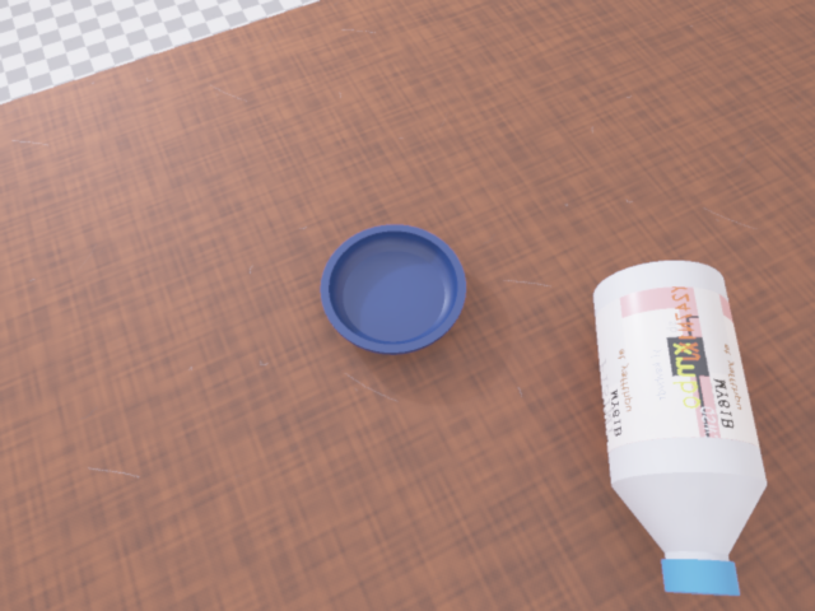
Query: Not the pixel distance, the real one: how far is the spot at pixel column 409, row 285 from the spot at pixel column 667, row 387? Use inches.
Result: about 6.3 inches
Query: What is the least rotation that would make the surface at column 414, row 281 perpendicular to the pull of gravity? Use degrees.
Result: about 0 deg
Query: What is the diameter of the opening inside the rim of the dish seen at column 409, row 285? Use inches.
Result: about 3.1 inches
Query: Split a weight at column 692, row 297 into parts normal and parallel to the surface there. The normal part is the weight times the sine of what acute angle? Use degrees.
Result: about 86 deg
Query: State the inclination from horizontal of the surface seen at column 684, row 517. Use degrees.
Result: about 45 deg
